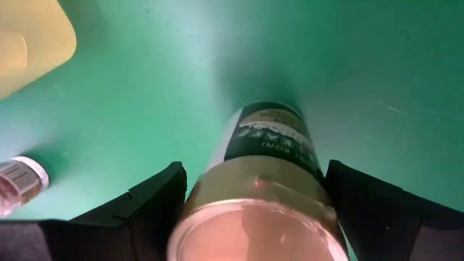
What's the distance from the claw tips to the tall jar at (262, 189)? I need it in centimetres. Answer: 4.0 centimetres
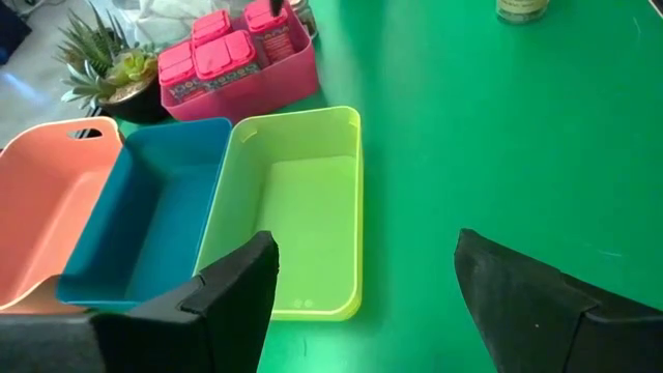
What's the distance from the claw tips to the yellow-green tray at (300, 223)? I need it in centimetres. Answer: 24.6 centimetres
